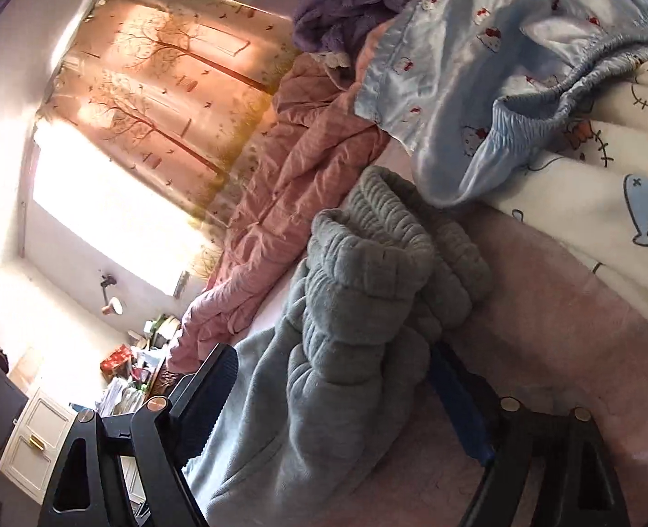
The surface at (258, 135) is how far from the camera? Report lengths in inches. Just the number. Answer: 48
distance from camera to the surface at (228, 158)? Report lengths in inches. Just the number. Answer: 51
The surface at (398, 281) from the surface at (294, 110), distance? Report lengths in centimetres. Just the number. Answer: 83
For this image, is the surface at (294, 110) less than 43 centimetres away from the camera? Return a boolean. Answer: False
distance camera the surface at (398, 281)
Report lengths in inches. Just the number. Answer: 3
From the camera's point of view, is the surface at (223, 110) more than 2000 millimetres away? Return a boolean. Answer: False
